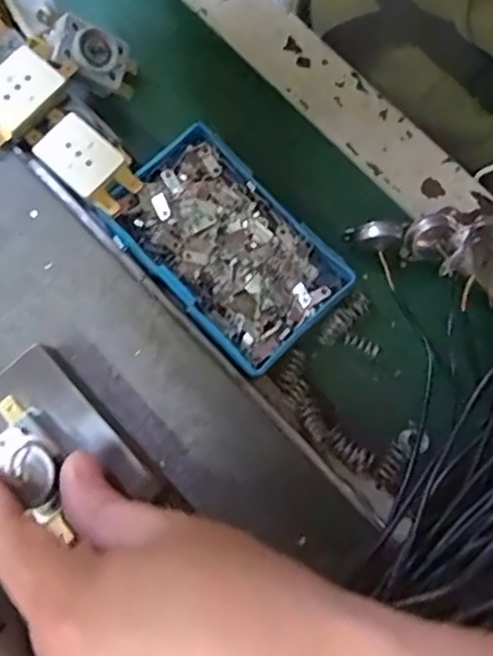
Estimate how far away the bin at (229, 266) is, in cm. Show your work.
Opposite edges: (145, 164), (305, 333)
Physical span ~ 11.5 cm
Span in the image = sqrt((305 - 145)**2 + (333 - 164)**2) = 233 px
Focal length ~ 640 px
Depth = focal length * physical span / span in the image = 640 * 11.5 / 233 = 31.6 cm
